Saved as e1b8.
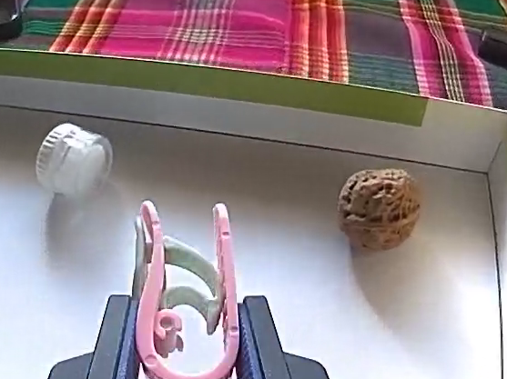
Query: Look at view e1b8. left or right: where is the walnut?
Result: right
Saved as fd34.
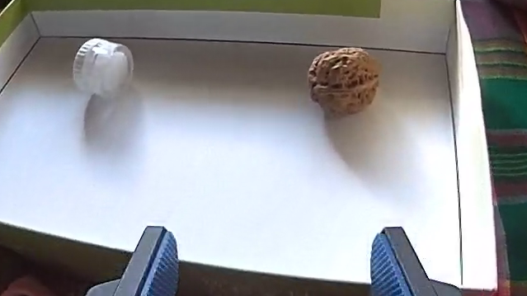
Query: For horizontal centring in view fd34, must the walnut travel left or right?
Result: left
